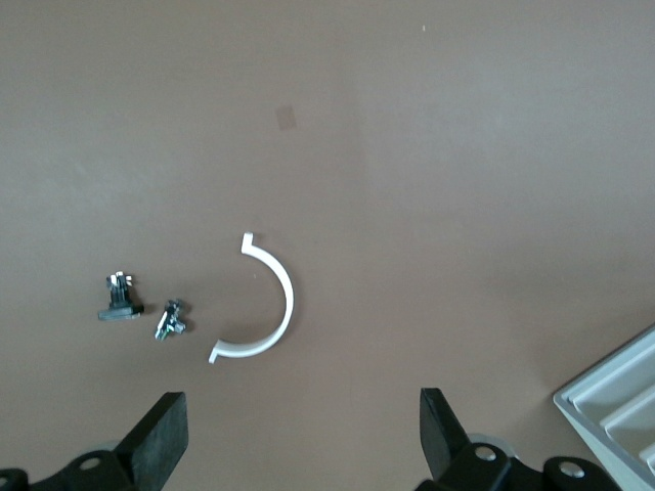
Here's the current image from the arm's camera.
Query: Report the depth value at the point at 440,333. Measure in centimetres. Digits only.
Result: 57.5
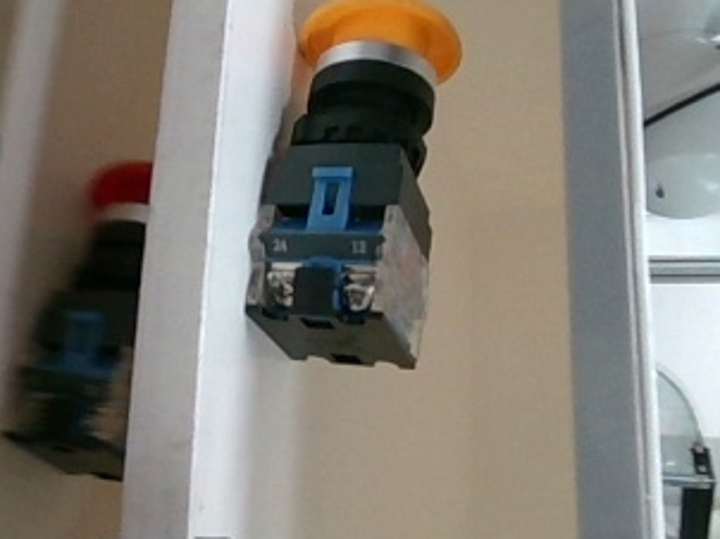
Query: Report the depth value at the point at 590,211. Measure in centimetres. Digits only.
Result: 17.0
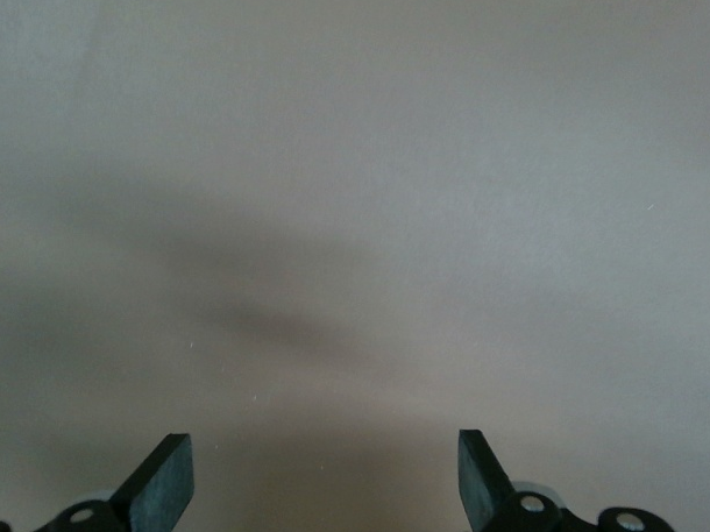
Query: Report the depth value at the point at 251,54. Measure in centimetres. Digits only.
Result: 31.6
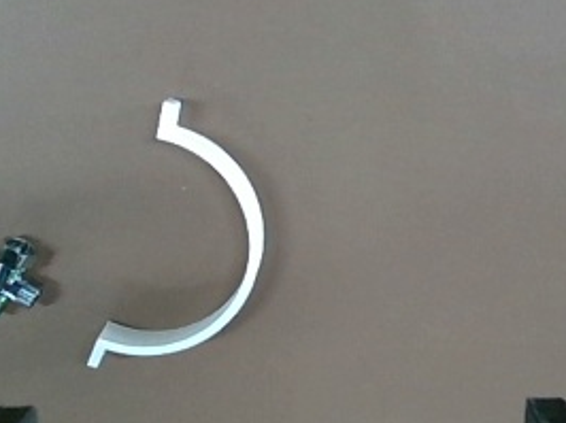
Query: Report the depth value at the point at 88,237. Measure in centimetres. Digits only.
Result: 59.0
